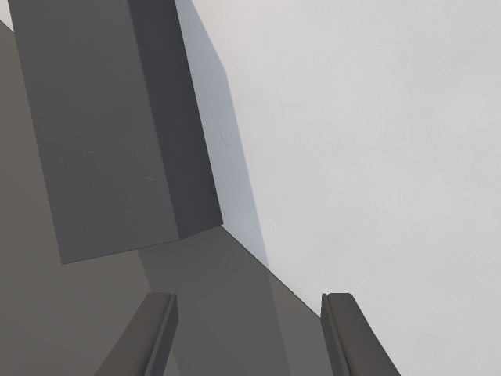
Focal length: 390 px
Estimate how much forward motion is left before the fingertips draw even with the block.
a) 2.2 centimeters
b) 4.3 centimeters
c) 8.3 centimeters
b) 4.3 centimeters
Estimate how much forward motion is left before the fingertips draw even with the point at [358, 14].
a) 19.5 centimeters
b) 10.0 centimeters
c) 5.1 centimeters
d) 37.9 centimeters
b) 10.0 centimeters
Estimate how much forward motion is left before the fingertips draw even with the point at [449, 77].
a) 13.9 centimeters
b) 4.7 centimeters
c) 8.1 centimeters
c) 8.1 centimeters
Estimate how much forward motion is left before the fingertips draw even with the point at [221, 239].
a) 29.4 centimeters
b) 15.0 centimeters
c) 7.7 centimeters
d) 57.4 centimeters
c) 7.7 centimeters
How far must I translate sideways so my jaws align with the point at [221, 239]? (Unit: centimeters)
1.6 centimeters left
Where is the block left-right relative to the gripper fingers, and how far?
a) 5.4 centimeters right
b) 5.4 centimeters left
b) 5.4 centimeters left
